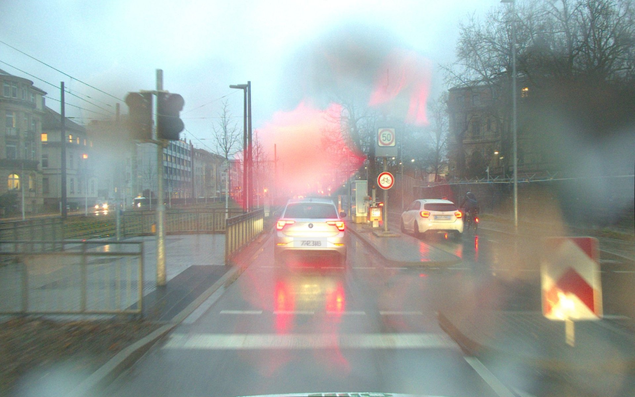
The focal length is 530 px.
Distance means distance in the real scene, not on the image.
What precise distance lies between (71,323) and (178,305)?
1389 millimetres

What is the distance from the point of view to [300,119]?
62.6 ft

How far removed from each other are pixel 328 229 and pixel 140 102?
4823 mm

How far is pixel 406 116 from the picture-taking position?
18910mm

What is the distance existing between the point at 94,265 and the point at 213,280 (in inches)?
130

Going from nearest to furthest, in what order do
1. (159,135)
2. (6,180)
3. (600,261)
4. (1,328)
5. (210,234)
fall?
(600,261) → (1,328) → (159,135) → (210,234) → (6,180)

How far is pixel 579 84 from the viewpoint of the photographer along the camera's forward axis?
36798 mm

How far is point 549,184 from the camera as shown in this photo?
206 inches

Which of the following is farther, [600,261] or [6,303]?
[6,303]

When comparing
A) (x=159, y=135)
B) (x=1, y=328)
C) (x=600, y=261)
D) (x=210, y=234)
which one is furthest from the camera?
(x=210, y=234)

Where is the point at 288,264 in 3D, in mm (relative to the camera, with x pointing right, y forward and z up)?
(-738, 11446, -1422)

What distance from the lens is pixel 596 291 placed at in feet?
16.8

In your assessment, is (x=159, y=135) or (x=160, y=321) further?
(x=159, y=135)

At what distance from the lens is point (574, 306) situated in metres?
5.12

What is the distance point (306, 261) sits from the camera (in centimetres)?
1160

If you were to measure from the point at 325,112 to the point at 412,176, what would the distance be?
12.5ft

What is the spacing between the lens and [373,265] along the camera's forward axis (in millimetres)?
19175

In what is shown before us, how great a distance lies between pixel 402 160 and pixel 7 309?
1441 cm

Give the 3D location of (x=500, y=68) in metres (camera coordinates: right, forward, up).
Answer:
(1.77, 5.32, 1.20)

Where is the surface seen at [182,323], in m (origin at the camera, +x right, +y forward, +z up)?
(-1.72, 6.55, -1.49)

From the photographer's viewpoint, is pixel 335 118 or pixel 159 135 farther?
pixel 335 118

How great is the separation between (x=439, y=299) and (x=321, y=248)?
6.21m

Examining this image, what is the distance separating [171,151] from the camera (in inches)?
352
